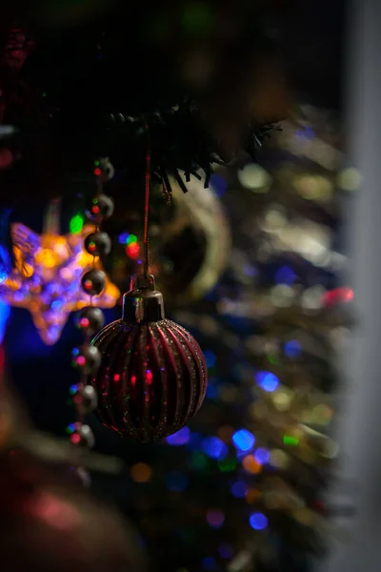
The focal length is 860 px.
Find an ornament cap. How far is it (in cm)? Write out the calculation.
Pixel: (143, 301)
Endpoints: (142, 275), (143, 322)
Apparent size = √((143 − 142)² + (322 − 275)²) = 47 px
Actual size ≈ 2.3 cm
Distance from the camera = focal length × actual size / apparent size = 860 × 2.3 / 47 = 42.1 cm
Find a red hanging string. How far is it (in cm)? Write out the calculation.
Pixel: (147, 214)
Endpoints: (146, 275), (148, 149)
Apparent size = √((148 − 146)² + (275 − 149)²) = 126 px
Actual size ≈ 6.3 cm
Distance from the camera = focal length × actual size / apparent size = 860 × 6.3 / 126 = 43.0 cm
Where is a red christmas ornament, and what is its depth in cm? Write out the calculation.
Pixel: (147, 369)
Endpoints: (141, 277), (152, 439)
Apparent size = √((152 − 141)² + (439 − 277)²) = 162 px
Actual size ≈ 7.7 cm
Distance from the camera = focal length × actual size / apparent size = 860 × 7.7 / 162 = 40.9 cm
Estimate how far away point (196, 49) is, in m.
0.310
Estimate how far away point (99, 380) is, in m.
0.414
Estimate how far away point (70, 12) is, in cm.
30.4
